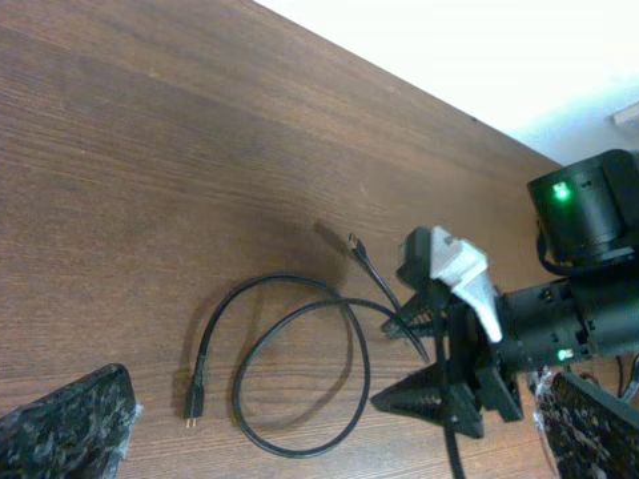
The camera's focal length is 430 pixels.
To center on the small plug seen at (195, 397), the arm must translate left.
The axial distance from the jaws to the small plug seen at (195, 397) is 0.157 metres.
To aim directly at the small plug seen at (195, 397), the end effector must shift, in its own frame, down.
